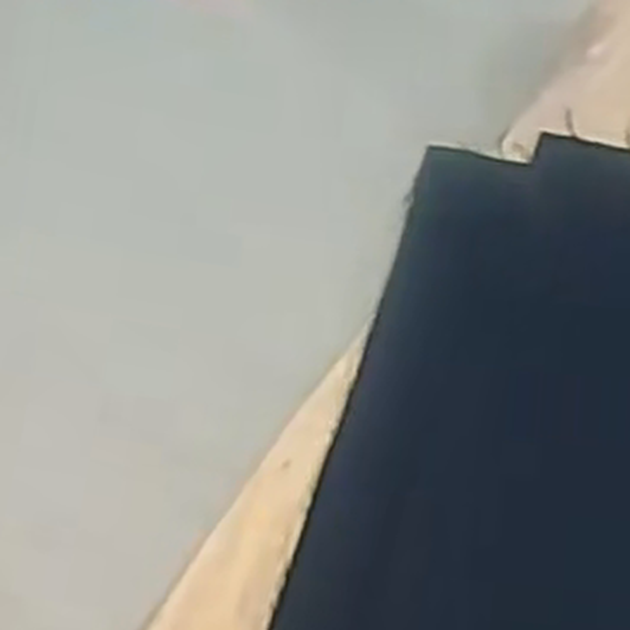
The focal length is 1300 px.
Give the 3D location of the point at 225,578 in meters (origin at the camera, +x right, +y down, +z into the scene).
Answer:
(-0.030, 0.090, 0.457)

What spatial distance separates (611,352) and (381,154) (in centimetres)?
12.8

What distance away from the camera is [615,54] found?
0.553 meters

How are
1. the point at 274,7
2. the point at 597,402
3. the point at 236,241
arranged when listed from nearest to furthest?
the point at 597,402
the point at 236,241
the point at 274,7

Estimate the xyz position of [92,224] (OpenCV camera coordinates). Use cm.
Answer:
(-8.6, -3.5, 50.7)

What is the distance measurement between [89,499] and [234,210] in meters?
0.127

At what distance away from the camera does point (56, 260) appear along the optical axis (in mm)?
497

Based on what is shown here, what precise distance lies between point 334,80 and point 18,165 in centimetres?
13.8

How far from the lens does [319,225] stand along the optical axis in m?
0.519

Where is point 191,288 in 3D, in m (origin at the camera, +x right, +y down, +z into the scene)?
(-0.047, -0.011, 0.503)

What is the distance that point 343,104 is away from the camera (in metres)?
0.547

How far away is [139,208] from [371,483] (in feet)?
0.469

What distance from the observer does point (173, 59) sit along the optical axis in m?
0.553

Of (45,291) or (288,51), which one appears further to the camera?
(288,51)

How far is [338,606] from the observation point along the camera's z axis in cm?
44.9

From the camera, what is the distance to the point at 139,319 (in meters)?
0.495

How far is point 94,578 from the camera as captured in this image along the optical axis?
45.6 centimetres

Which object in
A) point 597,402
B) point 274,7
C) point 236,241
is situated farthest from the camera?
point 274,7

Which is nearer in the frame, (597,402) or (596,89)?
(597,402)

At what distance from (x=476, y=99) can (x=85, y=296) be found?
0.183 metres

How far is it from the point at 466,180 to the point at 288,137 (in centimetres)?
7.6

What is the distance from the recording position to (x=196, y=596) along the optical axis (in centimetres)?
45.5
